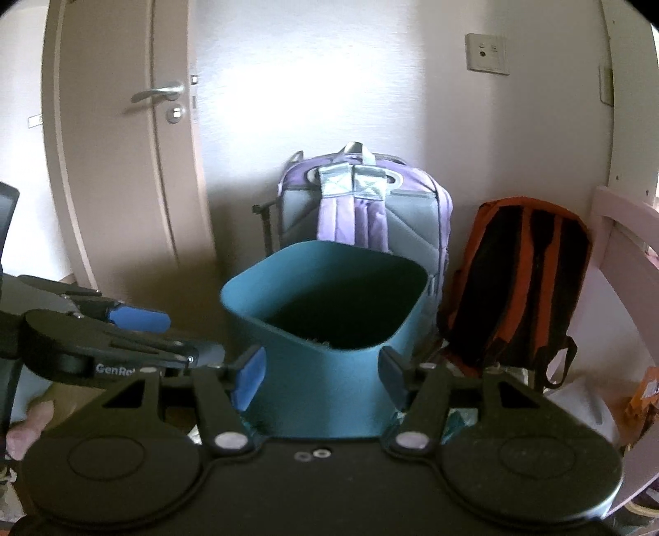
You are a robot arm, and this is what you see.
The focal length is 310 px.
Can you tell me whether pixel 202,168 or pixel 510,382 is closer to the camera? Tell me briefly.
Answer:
For pixel 202,168 versus pixel 510,382, closer to the camera is pixel 510,382.
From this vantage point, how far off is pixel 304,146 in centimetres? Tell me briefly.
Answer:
Pixel 304,146 appears at a camera distance of 68.6 centimetres.
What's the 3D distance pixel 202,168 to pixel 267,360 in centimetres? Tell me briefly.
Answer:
distance from pixel 202,168 to pixel 267,360 is roughly 62.1 centimetres
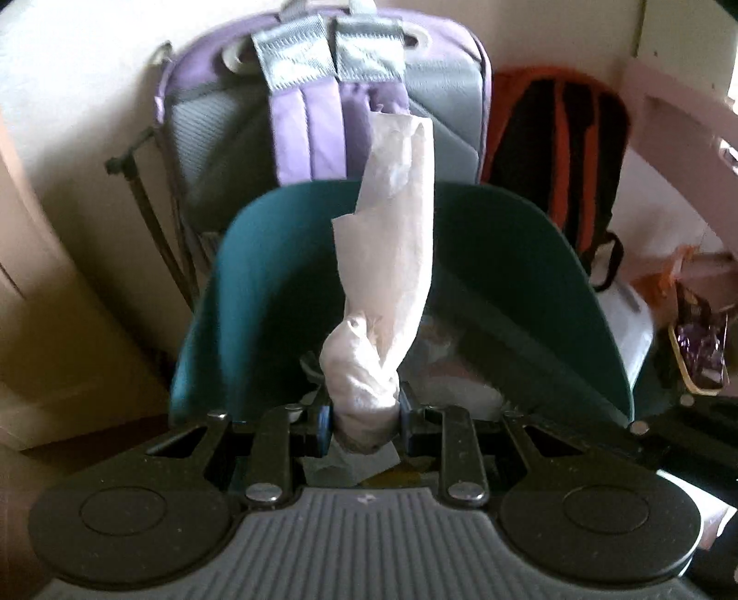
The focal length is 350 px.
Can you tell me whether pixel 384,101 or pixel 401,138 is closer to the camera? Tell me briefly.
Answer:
For pixel 384,101 versus pixel 401,138, closer to the camera is pixel 401,138.
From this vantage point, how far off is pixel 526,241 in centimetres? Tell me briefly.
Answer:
Pixel 526,241 appears at a camera distance of 23.7 centimetres.
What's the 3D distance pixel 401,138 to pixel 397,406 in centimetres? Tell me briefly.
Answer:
distance from pixel 401,138 to pixel 397,406 is roughly 9.9 centimetres
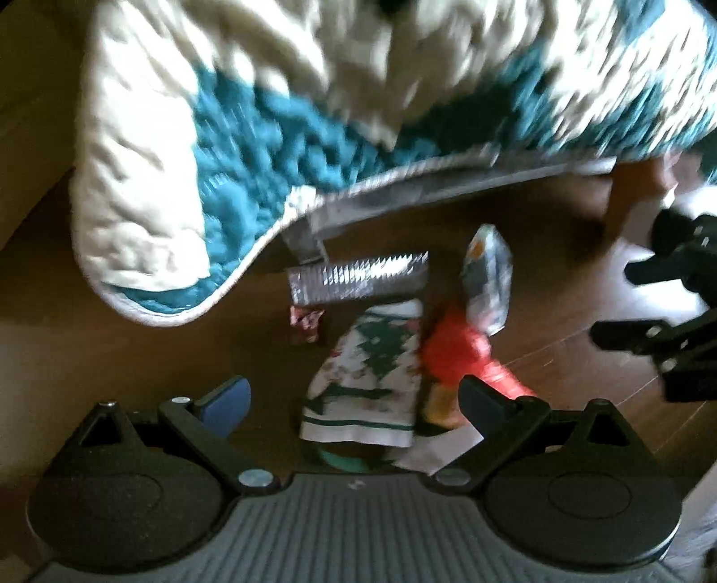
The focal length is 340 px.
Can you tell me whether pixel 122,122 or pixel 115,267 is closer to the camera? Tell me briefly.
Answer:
For pixel 122,122 versus pixel 115,267, closer to the camera is pixel 122,122.
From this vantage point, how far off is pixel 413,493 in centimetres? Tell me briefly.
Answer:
Pixel 413,493 appears at a camera distance of 5.5 centimetres.
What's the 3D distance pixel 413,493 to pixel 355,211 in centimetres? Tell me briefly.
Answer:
distance from pixel 413,493 to pixel 355,211 is roughly 29.3 centimetres
